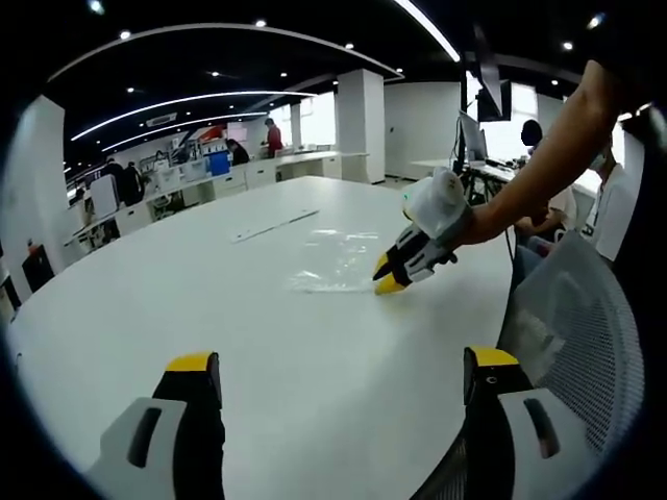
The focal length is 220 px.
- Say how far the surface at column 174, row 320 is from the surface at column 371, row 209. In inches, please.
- roughly 24.4 in
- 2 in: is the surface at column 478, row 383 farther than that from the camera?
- yes
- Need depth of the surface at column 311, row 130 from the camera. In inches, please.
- roughly 225.1 in
